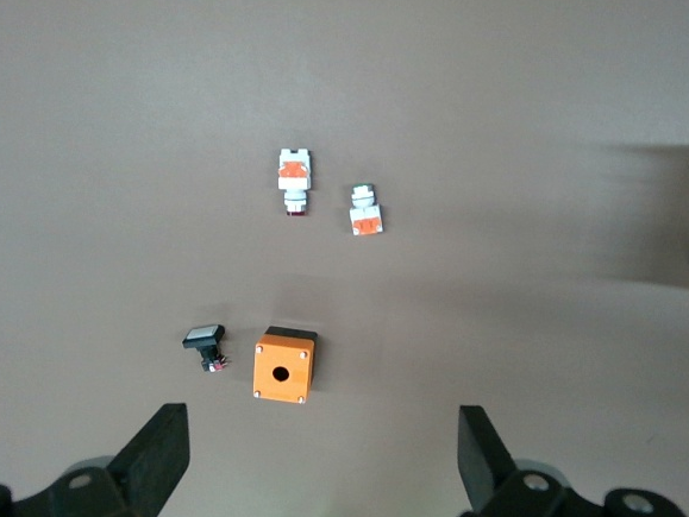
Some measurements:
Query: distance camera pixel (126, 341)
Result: 26.7 inches.
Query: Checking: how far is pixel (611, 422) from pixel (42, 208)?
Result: 33.4 inches.
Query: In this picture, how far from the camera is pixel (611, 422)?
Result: 24.9 inches.
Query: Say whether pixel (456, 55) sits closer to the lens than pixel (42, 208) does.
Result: Yep.
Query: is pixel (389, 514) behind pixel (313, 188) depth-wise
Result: Yep.
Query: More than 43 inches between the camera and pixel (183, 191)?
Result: Nope.
